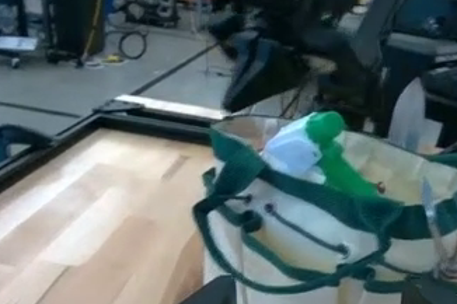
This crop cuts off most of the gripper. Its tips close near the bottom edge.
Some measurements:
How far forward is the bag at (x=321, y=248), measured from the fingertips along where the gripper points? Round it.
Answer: 15 cm.
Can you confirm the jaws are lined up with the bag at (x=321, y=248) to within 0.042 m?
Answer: no
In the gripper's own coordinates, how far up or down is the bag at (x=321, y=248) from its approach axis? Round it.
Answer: Down by 5 cm.
